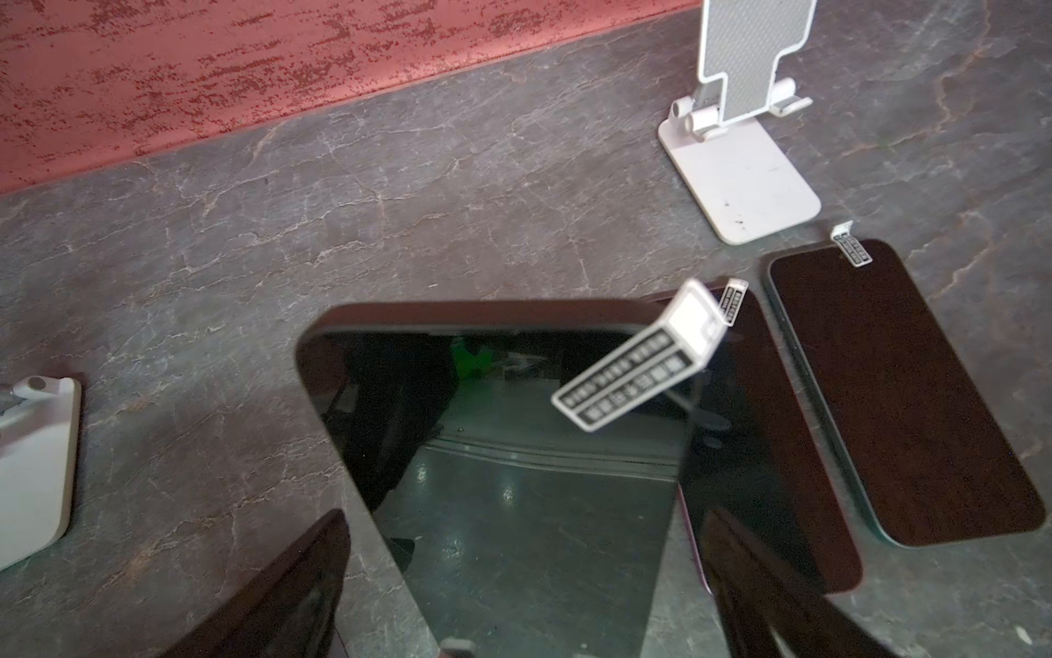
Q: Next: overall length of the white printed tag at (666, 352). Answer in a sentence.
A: The length of the white printed tag at (666, 352) is about 2.9 centimeters.
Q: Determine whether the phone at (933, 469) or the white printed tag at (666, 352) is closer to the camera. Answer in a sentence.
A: Between the phone at (933, 469) and the white printed tag at (666, 352), the lens is nearest to the white printed tag.
